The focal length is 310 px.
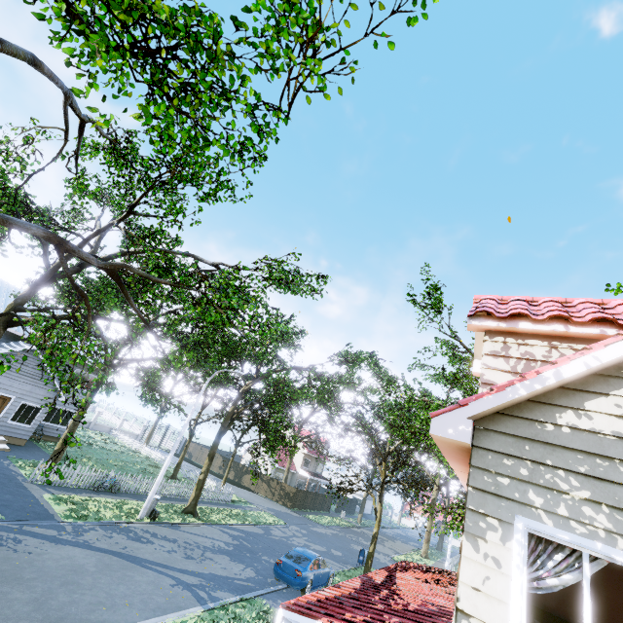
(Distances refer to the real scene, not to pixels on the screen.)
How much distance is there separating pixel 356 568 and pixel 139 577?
55.9 feet

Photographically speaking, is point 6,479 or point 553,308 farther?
point 6,479

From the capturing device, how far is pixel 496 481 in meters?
3.88

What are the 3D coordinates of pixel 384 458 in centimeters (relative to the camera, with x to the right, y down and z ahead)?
(516, 1029, 2188)

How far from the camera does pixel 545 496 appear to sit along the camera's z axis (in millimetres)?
3613

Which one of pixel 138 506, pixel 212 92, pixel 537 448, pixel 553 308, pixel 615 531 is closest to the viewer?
pixel 615 531

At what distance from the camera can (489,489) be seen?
12.7 feet

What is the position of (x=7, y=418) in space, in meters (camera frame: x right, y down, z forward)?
(-19.15, 6.71, 19.61)

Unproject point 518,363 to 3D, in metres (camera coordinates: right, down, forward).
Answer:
(3.23, 0.81, 4.86)

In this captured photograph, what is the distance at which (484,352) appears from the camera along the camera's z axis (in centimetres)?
515

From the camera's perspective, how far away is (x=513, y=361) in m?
4.91

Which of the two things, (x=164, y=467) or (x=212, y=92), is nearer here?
(x=212, y=92)

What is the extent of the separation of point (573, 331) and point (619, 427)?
1479 millimetres

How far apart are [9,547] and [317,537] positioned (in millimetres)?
23351

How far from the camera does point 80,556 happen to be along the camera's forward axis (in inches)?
433

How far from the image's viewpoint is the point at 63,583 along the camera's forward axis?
928 cm

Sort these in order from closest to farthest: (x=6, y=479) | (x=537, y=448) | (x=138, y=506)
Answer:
(x=537, y=448) → (x=6, y=479) → (x=138, y=506)

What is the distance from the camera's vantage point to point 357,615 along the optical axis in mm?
4266

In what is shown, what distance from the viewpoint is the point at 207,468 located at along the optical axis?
21.0 meters

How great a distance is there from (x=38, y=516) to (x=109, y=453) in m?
17.7

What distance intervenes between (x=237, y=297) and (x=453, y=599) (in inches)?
333

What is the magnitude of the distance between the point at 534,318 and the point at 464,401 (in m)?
1.91

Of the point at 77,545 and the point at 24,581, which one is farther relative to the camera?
the point at 77,545
